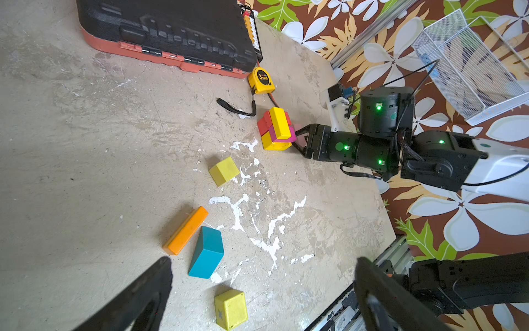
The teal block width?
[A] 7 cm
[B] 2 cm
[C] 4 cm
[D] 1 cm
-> [C] 4 cm
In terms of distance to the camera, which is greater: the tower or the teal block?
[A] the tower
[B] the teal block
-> [A] the tower
